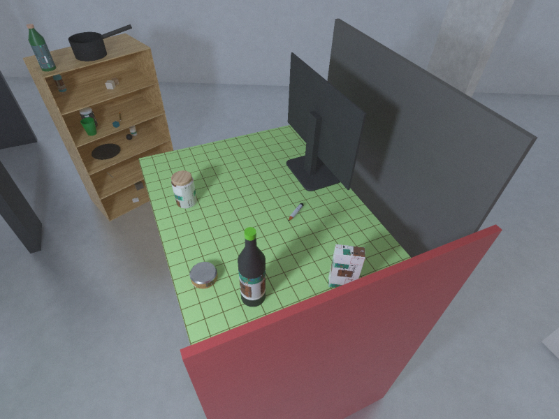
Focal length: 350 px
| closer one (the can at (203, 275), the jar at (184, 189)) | The can. |
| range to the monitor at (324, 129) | 132.3 cm. |
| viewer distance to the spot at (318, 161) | 156.5 cm. |
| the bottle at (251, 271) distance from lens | 93.5 cm. |
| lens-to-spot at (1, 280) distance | 216.8 cm. |
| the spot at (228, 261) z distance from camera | 118.2 cm. |
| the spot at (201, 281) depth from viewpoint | 108.3 cm. |
